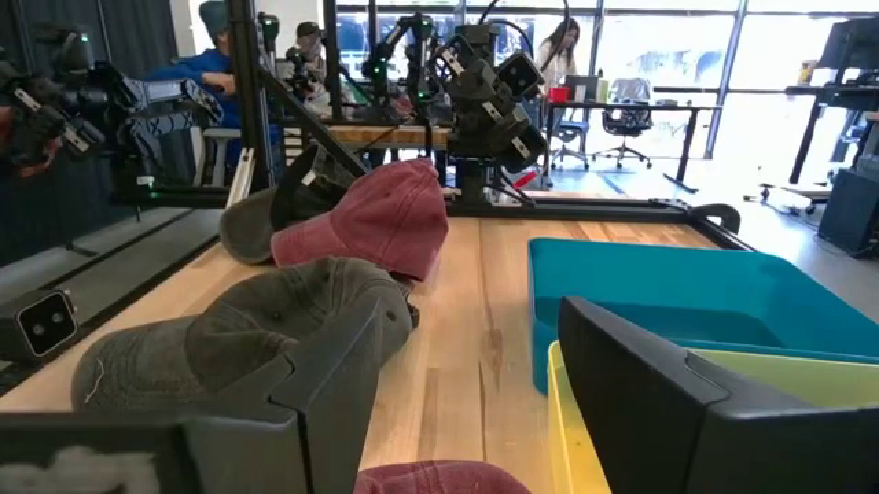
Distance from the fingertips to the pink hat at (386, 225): 401 millimeters.
